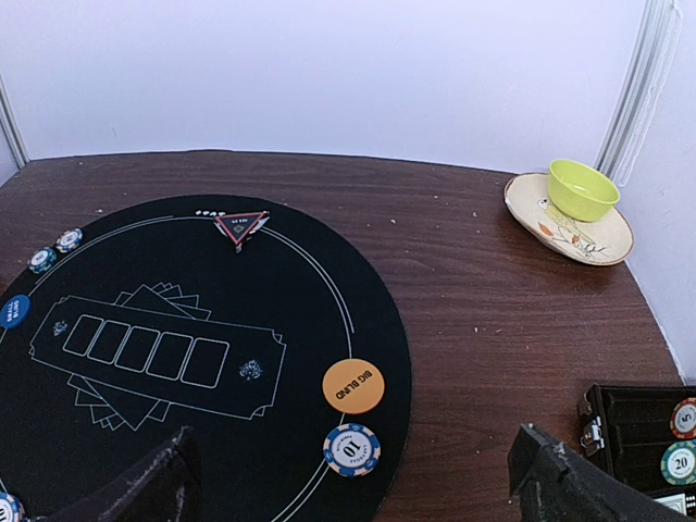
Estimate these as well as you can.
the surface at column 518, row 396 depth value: 11.0 in
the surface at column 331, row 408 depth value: 10.5 in
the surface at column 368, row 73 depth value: 19.1 in
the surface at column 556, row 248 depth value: 15.9 in
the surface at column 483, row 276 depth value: 15.0 in
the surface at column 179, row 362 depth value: 11.2 in
